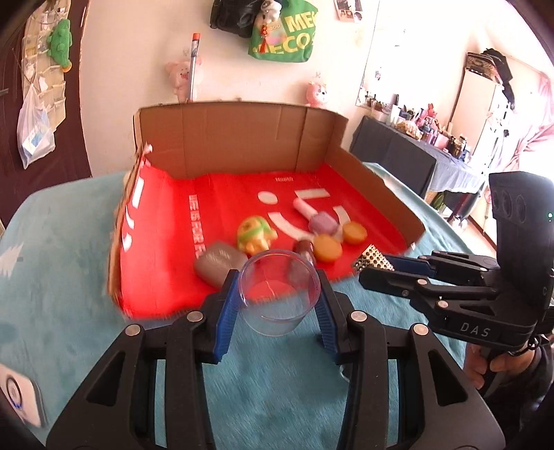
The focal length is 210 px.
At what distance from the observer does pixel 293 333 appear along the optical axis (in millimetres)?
186

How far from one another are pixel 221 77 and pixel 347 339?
1214 millimetres

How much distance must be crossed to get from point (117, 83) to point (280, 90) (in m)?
0.938

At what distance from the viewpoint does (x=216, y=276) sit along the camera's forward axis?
200 millimetres

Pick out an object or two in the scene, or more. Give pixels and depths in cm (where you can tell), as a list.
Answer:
- teal blanket (62, 312)
- green-and-yellow toy (255, 234): 22.7 cm
- purple nail polish bottle (322, 222): 28.8 cm
- cardboard tray (243, 139): 34.3 cm
- clear plastic cup (279, 289)
- grey case (219, 264): 20.9 cm

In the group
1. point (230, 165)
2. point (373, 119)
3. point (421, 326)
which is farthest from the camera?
point (373, 119)

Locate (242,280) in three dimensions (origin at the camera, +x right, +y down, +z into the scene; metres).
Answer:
(-0.018, 0.033, 0.114)

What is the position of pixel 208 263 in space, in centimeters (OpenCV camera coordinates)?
(-6.8, 4.4, 20.7)

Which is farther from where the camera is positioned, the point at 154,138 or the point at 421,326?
the point at 154,138

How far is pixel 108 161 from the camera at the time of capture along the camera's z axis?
99.9cm

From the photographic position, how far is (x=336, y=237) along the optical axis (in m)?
0.296

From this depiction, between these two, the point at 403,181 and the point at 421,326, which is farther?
the point at 403,181

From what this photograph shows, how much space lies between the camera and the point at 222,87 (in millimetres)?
962

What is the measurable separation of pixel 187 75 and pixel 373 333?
113.3cm

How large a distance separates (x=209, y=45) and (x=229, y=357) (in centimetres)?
122.0

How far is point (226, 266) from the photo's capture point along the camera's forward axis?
209 mm

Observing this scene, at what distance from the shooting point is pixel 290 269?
13.3 centimetres

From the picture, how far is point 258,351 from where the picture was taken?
0.168 metres
